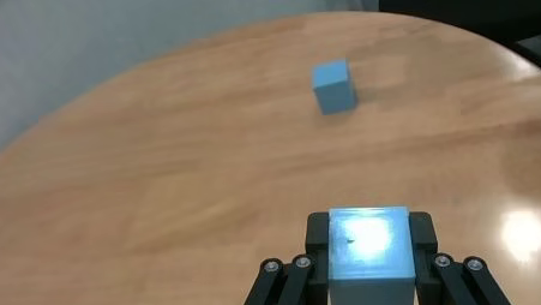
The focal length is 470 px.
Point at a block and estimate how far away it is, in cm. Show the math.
Pixel: (330, 78)
Opposite edges: (326, 62), (339, 111)
Size in pixels = √((339 − 326)² + (111 − 62)²) = 51 px
Real size ≈ 4.2 cm
Depth = focal length × real size ÷ size in pixels = 470 × 4.2 ÷ 51 = 38.7 cm
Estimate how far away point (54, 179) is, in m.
0.429
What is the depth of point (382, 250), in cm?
15.6
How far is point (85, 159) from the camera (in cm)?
44.1
